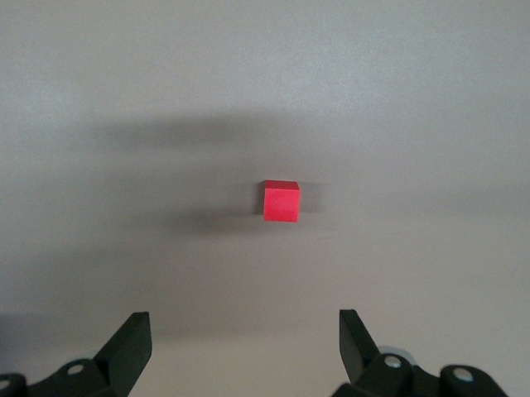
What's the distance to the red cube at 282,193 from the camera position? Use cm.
~32.4 centimetres

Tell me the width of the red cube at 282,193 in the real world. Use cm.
~3.5 centimetres

